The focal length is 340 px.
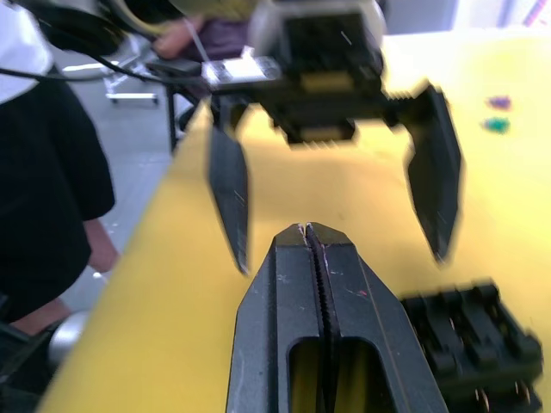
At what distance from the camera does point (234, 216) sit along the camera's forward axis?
129 millimetres

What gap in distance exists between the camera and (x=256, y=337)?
6.0cm

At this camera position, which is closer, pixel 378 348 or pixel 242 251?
pixel 378 348

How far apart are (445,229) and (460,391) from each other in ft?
0.177

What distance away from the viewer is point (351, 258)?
7.4cm

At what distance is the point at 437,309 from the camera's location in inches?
4.99

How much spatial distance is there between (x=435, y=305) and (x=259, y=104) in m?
0.107

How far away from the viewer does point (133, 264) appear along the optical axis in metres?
0.188

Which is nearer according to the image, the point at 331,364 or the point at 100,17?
the point at 331,364

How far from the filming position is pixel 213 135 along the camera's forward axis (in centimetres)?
14.1

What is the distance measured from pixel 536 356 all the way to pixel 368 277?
0.086 metres

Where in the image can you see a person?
[43, 172]

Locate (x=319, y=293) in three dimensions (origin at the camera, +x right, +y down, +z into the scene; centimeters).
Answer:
(0.9, 1.7, 6.7)

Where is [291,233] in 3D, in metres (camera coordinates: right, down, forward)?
(0.004, 0.007, 0.087)

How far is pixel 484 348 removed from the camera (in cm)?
11.3

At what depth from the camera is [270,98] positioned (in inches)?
5.66

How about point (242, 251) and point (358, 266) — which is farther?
point (242, 251)
